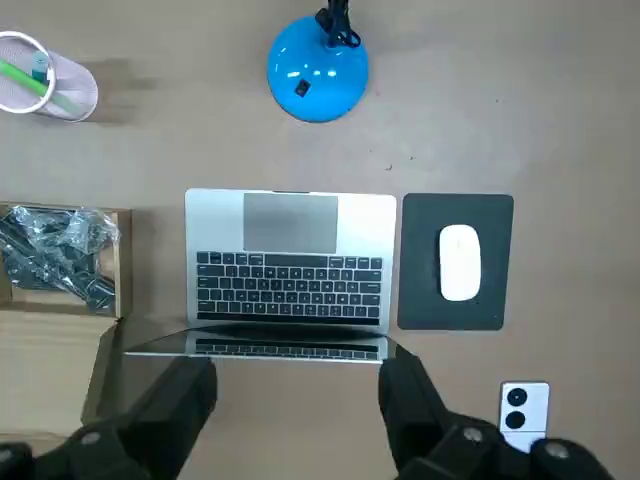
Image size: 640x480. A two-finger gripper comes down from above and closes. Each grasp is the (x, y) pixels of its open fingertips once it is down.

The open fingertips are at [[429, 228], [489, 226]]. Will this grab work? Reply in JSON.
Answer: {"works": false, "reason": "off_balance"}

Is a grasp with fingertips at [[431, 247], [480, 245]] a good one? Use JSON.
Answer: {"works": true}

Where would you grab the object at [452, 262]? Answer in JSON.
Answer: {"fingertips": [[431, 264], [482, 260]]}

